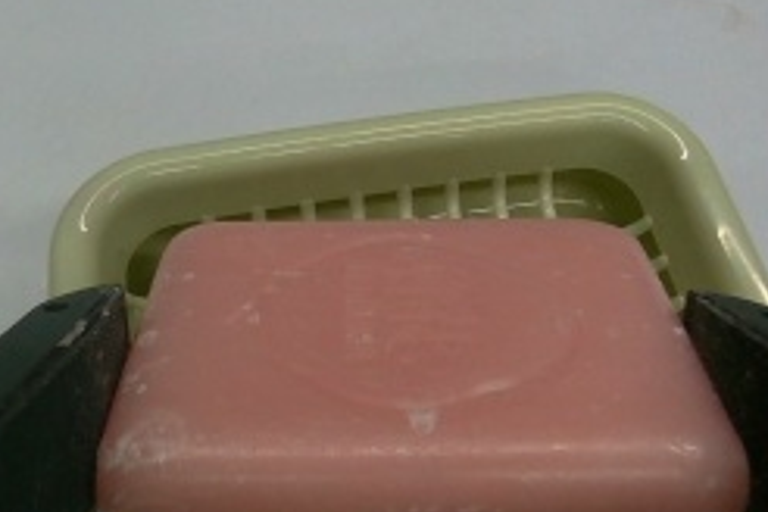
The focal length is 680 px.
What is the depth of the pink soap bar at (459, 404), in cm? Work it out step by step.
True size ≈ 6.9 cm
Edge pixels: (113, 404), (716, 404)
Size in pixels = 716 − 113 = 603 px
Distance from the camera = focal length × true size / size in pixels = 680 × 6.9 / 603 = 7.8 cm
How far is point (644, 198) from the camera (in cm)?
13.3
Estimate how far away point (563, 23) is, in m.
0.182
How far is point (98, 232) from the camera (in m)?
0.120
